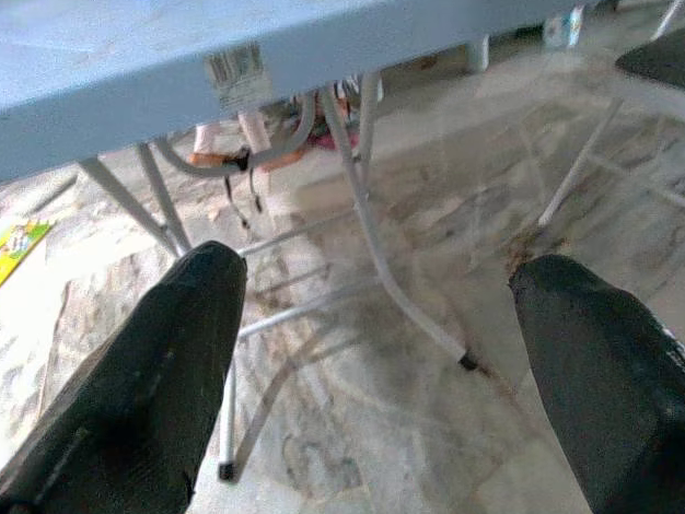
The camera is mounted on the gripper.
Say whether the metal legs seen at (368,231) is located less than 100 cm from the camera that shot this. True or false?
true
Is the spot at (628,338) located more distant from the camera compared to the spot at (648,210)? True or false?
false
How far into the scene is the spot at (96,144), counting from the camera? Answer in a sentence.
In this image, the depth of the spot at (96,144) is roughly 24.7 cm.
